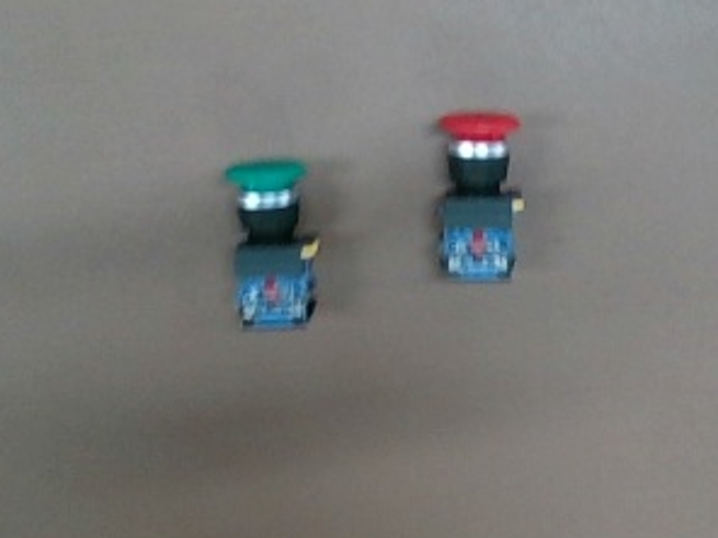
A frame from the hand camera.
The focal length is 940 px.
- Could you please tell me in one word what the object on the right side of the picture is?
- Button
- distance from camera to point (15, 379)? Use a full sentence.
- From the viewpoint of this photo, point (15, 379) is 20.2 inches away.
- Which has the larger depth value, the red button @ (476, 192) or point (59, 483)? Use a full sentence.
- Comparing how far the red button @ (476, 192) and point (59, 483) are from the camera, the farther is point (59, 483).
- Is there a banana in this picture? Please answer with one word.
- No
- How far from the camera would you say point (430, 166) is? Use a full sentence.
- Looking through the camera, point (430, 166) is about 18.3 inches away.
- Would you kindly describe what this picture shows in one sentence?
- Two mushroom-style push buttons, one with a green cap and one with a red cap, are lying on a plain brownish-grey surface.
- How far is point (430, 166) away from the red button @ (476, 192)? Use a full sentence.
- The 3D distance between point (430, 166) and the red button @ (476, 192) comes to 1.2 inches.
